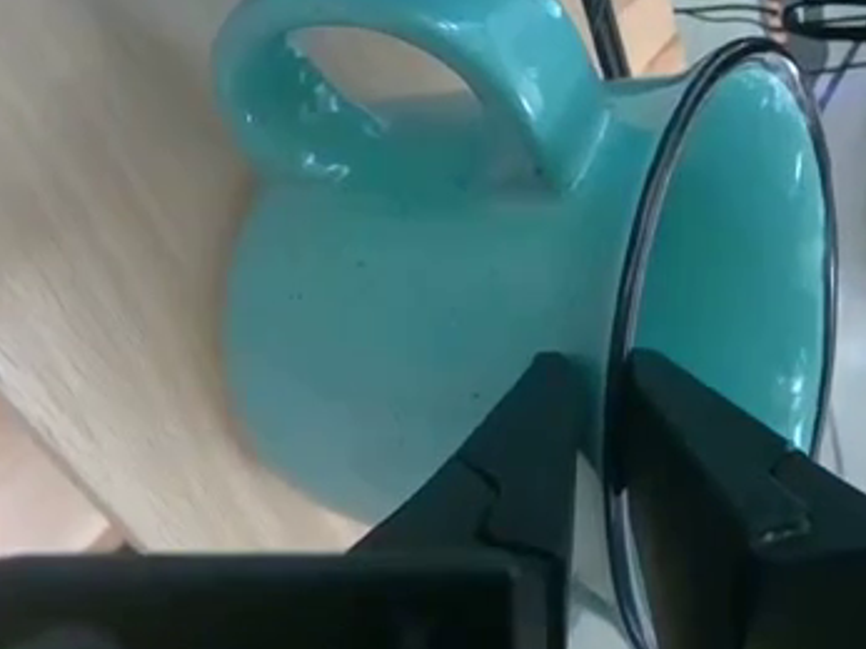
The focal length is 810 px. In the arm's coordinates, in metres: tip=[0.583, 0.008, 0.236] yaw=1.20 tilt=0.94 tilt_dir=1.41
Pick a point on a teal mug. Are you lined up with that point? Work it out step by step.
Teal mug: at (437, 235)
Spot straight below the gripper: (447, 342)
Offset right in the image ≈ 0.011 m
Offset up in the image ≈ 0.014 m
Image right, in the arm's axes = (cos(yaw), sin(yaw)) = (cos(1.20), sin(1.20)) = (0.362, 0.932)
Image up, in the arm's axes = (-sin(yaw), cos(yaw)) = (-0.932, 0.362)
Move = offset right × image right + offset up × image up = 0.011 × (0.362, 0.932) + 0.014 × (-0.932, 0.362) = (-0.009, 0.015) m
Target = tip + move = (0.583, 0.008) + (-0.009, 0.015) = (0.574, 0.023) m
Length of the move = √((-0.009)² + 0.015²) = 0.017 m
Lined up (within 0.02 m)? 0.017 < 0.02, so yes
